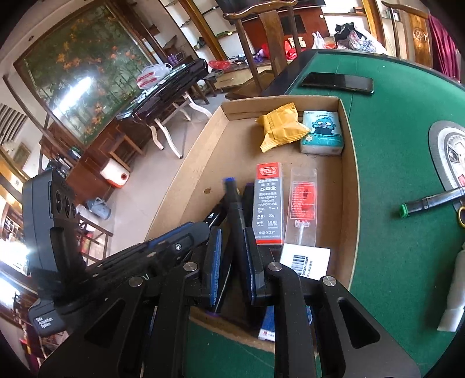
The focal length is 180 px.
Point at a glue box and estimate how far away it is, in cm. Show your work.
Location: (268, 203)
Edge pixels: (253, 203), (283, 203)
Apparent span = 283 - 253 = 30 px
Physical span ≈ 2.7 cm
Depth = focal length × physical span / apparent span = 180 × 2.7 / 30 = 16.2 cm
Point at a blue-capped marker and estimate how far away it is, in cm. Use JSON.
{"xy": [236, 209], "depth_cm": 16.4}
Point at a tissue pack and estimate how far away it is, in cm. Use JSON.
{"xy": [322, 132], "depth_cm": 19.2}
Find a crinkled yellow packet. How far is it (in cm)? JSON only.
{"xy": [280, 126], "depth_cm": 20.1}
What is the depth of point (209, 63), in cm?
221.9
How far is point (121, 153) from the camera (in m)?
2.221
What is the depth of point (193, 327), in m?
0.151
